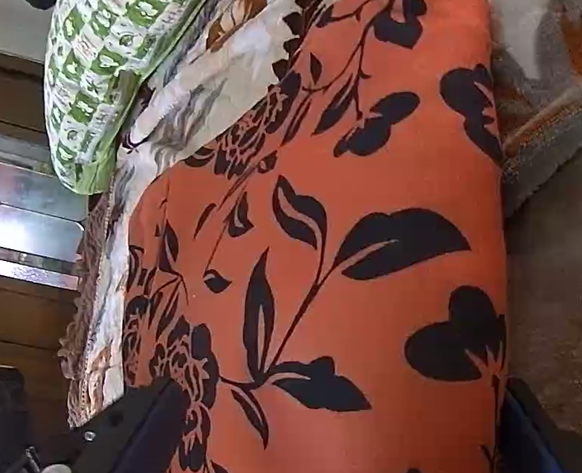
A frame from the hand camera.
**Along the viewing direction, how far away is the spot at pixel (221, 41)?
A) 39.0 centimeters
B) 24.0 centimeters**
A) 39.0 centimeters

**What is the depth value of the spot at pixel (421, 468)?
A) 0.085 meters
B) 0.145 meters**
A) 0.085 meters

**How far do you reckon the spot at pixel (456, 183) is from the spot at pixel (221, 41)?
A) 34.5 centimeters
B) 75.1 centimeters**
A) 34.5 centimeters

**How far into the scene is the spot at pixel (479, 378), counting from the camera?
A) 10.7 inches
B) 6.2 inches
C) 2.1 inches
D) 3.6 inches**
D) 3.6 inches

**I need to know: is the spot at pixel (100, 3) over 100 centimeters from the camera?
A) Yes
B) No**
B) No

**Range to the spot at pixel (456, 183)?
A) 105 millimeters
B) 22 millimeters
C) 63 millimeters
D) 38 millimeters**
A) 105 millimeters

